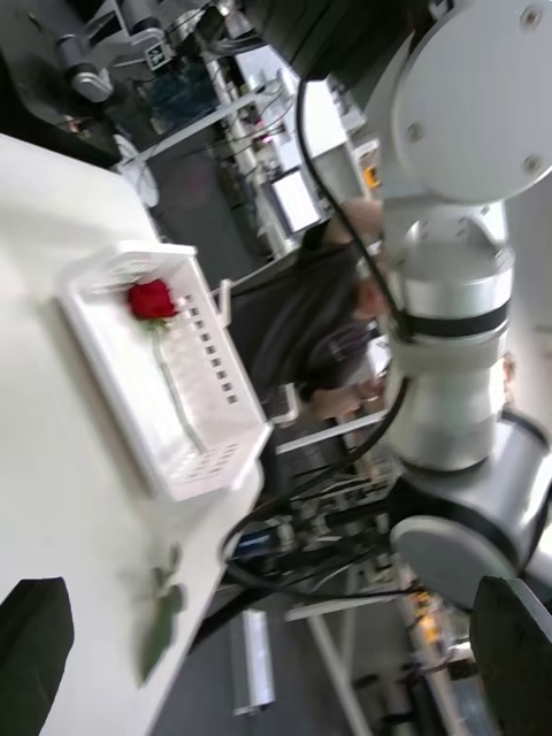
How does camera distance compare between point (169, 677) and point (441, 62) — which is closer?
point (441, 62)

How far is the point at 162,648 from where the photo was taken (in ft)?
1.79

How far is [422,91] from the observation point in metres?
0.18

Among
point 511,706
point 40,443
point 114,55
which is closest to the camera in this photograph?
point 511,706

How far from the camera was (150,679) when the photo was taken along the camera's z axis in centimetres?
51.6

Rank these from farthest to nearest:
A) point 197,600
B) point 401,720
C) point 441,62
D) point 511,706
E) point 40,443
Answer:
point 401,720, point 197,600, point 40,443, point 441,62, point 511,706

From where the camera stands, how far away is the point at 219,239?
3833 millimetres

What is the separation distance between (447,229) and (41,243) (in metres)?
0.56

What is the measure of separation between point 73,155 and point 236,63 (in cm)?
138.9

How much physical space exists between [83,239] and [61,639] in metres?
0.71

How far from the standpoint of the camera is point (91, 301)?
0.66 meters

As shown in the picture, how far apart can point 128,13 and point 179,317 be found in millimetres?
1751

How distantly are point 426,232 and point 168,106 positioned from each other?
3.74 meters

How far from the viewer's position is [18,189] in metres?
0.61

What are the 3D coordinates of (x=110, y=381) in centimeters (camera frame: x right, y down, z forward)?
(-21.3, 1.7, 59.1)

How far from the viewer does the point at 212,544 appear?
745 millimetres

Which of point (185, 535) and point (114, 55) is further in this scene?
point (114, 55)

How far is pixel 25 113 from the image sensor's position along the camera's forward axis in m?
1.73

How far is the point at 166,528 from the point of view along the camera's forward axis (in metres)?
0.65

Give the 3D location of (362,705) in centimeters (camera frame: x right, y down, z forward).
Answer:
(58.1, 220.2, 290.5)

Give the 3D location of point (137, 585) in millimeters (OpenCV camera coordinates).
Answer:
(-167, 268, 550)

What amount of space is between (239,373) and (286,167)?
2.50 metres

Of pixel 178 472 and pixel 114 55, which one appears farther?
pixel 114 55
